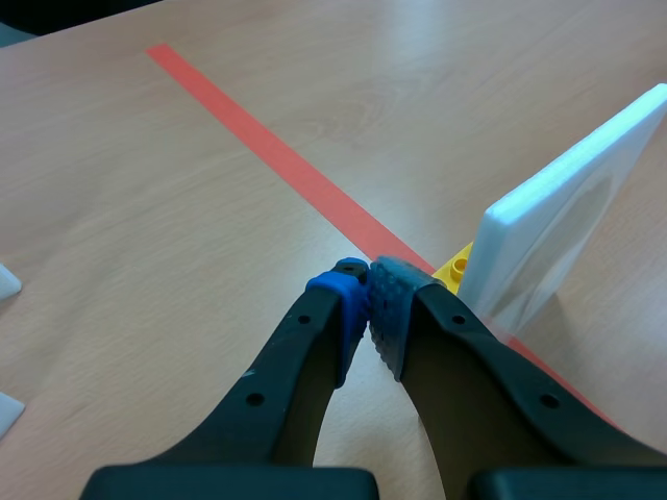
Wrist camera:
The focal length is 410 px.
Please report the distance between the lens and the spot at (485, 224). 79 millimetres
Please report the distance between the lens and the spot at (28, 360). 174 millimetres
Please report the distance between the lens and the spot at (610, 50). 318 millimetres
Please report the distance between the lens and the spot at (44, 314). 189 millimetres
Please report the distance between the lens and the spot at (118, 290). 195 millimetres
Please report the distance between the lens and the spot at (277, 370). 72 millimetres
